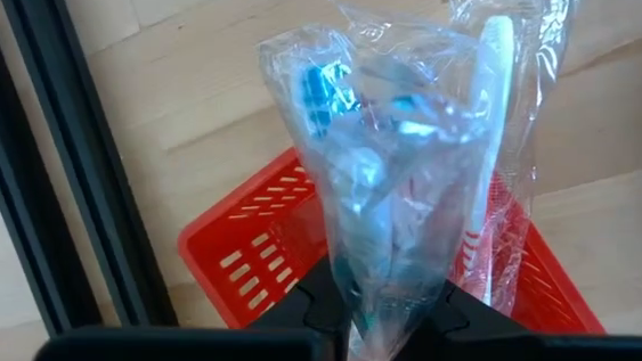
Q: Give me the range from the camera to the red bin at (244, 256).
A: 169 millimetres.
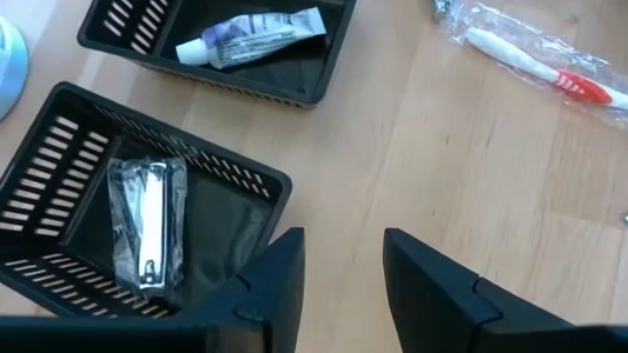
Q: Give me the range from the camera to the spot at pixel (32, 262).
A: 221 millimetres.
